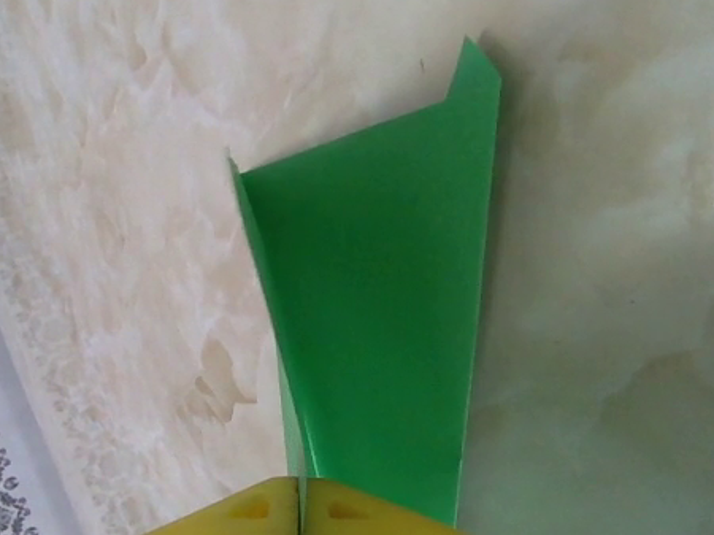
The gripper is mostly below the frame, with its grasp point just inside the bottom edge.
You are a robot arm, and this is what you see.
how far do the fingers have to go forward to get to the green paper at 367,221 about 3.9 cm
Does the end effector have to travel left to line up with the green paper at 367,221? no
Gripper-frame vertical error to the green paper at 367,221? 3.1 cm up
